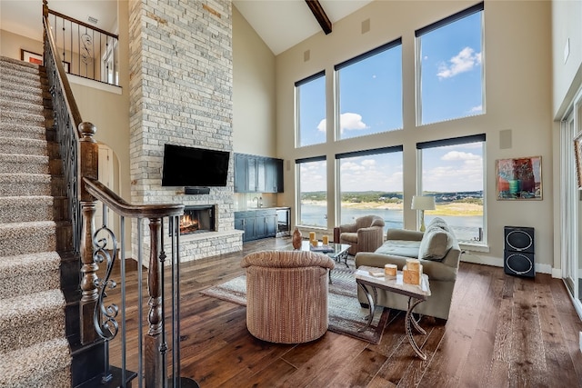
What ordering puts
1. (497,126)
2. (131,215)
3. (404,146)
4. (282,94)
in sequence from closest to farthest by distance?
(131,215) → (497,126) → (404,146) → (282,94)

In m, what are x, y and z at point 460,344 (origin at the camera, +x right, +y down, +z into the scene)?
(1.51, 1.34, 2.42)

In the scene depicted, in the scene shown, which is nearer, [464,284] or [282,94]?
[464,284]

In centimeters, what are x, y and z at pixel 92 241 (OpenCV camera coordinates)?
(-107, 26, 147)

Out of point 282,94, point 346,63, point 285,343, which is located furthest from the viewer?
point 282,94

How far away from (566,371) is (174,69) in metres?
6.84

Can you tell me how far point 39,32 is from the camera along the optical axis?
7.01m

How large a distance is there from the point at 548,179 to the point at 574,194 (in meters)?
1.03

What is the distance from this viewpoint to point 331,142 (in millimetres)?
7340

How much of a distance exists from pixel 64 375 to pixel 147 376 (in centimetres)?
46

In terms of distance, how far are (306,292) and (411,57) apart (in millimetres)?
5745

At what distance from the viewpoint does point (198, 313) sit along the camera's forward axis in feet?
9.97

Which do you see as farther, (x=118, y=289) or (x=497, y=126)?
(x=497, y=126)

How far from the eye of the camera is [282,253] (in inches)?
95.5

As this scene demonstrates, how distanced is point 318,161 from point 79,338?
269 inches

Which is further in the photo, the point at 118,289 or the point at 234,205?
the point at 234,205

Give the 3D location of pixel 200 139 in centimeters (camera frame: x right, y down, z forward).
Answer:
(-196, -118, 589)

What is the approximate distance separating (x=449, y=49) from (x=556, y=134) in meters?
2.54

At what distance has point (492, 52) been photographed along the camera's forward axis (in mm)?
4922

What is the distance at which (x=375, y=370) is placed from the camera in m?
2.07

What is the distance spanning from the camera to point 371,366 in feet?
6.93

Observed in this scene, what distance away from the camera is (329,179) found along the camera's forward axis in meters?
7.42

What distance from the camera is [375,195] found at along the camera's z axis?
6688 mm
